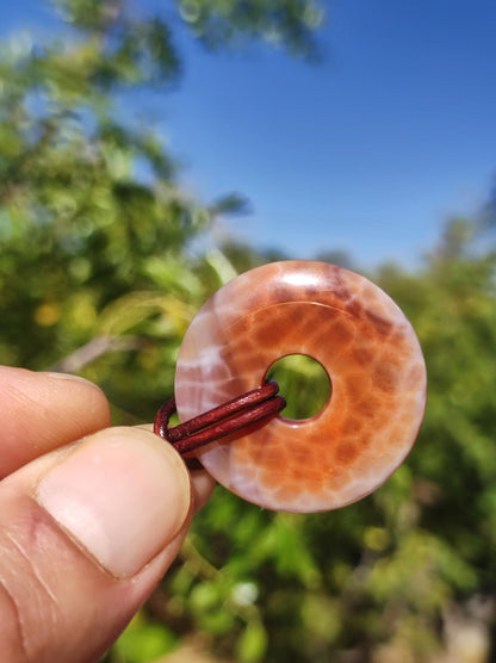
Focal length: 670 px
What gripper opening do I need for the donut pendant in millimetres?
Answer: 30 millimetres
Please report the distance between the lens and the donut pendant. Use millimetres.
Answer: 78 millimetres
